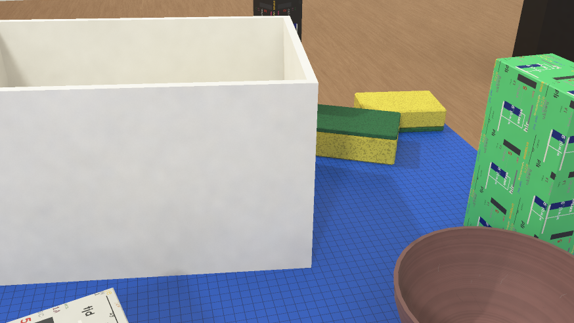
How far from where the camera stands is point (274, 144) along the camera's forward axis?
0.419m

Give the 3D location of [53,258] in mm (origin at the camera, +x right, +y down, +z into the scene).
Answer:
(-190, 79, 449)

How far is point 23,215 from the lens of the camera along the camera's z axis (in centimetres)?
42.7

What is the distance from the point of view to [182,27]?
0.562 meters

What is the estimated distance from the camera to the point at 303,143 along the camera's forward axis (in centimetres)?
42.2

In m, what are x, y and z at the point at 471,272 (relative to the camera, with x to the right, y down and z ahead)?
(0.146, 0.087, 0.434)

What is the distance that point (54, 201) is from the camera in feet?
1.392

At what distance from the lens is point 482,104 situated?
2627 mm

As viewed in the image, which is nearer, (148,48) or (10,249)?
(10,249)

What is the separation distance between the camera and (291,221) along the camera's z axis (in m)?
0.455

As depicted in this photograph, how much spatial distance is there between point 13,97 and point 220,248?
0.639 ft

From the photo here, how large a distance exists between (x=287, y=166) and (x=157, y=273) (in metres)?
0.148

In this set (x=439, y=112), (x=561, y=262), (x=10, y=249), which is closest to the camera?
(x=561, y=262)

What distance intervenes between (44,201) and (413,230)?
12.90 inches

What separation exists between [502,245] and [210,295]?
0.769 feet

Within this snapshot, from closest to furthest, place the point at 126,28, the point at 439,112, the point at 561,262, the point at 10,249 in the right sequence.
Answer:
the point at 561,262 < the point at 10,249 < the point at 126,28 < the point at 439,112

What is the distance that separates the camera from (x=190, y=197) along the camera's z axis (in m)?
0.435

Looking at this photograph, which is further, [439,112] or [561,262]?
[439,112]

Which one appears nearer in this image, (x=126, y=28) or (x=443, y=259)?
(x=443, y=259)

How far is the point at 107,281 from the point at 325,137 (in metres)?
0.298

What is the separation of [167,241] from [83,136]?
0.363 ft

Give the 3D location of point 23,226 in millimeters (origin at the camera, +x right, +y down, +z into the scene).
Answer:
(-206, 51, 432)

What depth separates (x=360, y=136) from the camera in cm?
63.7
